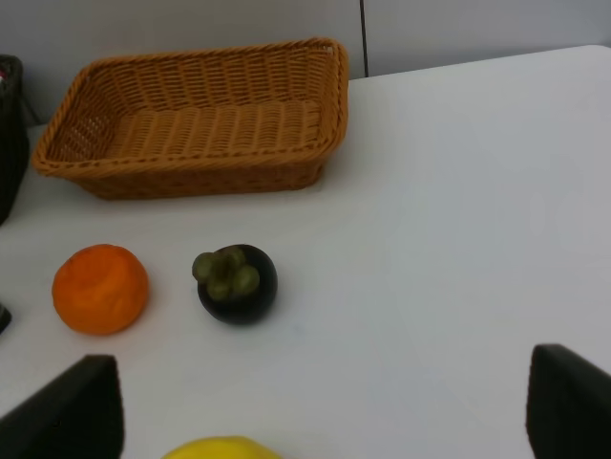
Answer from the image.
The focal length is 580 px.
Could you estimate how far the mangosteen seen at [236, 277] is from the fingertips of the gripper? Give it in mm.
307
